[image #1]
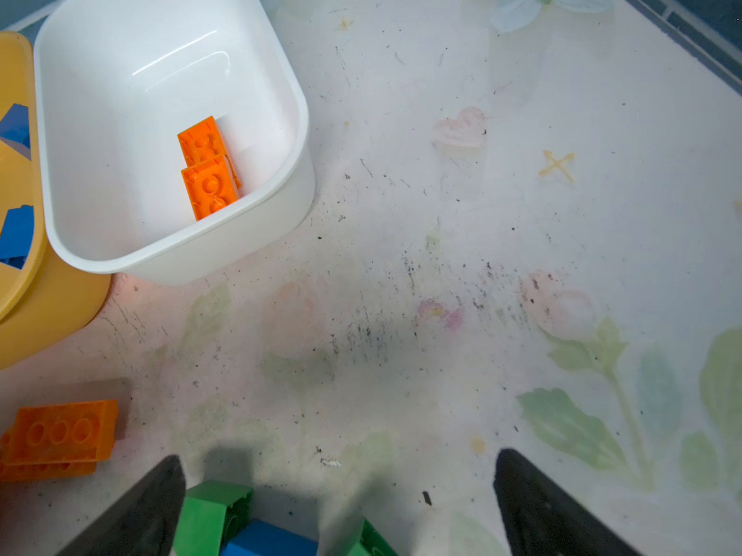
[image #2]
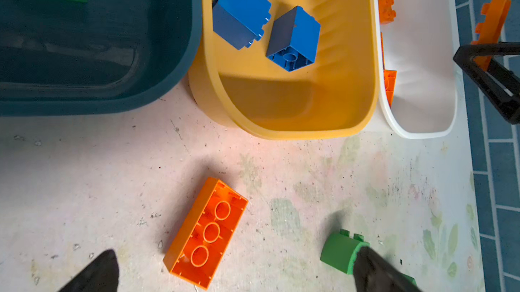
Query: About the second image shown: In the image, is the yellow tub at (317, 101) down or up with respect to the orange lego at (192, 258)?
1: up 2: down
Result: 1
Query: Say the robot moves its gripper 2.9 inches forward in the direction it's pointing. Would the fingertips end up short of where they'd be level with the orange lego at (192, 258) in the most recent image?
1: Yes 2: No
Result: 2
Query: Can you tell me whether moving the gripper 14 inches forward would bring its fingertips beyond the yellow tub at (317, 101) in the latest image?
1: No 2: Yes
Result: 2
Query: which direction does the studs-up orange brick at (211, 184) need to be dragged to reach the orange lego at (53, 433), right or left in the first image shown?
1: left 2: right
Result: 1
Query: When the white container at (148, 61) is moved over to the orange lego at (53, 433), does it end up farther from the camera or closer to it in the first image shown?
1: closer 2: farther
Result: 1
